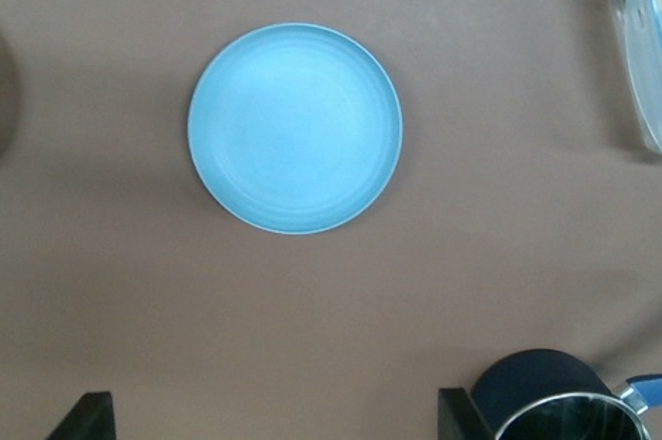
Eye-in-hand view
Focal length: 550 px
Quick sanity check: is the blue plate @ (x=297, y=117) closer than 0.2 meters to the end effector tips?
no
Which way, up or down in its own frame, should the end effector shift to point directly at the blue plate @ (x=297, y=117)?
up
